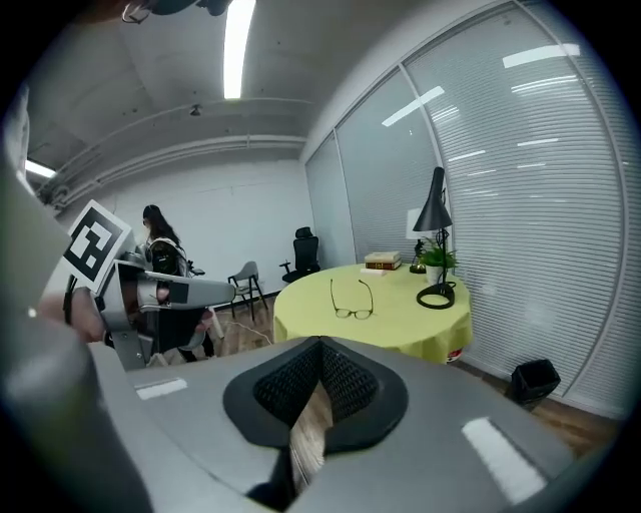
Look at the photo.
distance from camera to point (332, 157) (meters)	1.86
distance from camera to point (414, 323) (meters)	0.41
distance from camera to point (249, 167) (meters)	2.44
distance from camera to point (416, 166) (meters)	0.93
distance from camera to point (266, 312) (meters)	2.21
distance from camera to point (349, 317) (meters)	0.52
